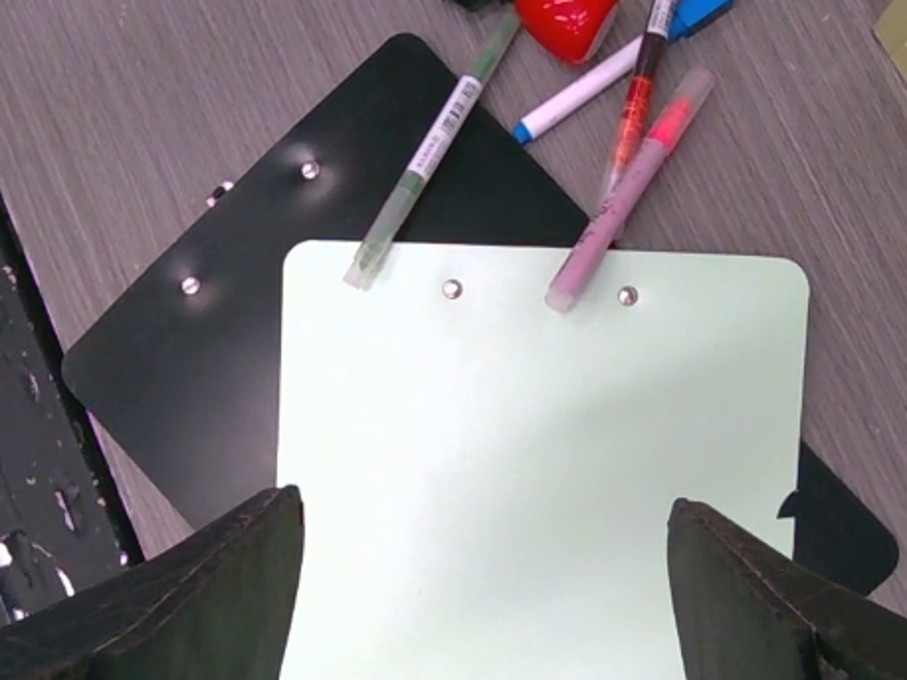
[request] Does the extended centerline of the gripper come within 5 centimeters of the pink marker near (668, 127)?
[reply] Nope.
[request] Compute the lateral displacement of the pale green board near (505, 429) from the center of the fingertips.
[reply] About 0.7 centimeters right, I think.
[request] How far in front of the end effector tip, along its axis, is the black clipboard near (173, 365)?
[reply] Roughly 17.4 centimeters.
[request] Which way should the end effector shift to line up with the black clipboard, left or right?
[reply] Left.
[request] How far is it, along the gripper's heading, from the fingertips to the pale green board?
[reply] 14.3 centimeters ahead.
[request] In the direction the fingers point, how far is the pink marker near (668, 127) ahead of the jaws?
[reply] Close to 23.2 centimeters.
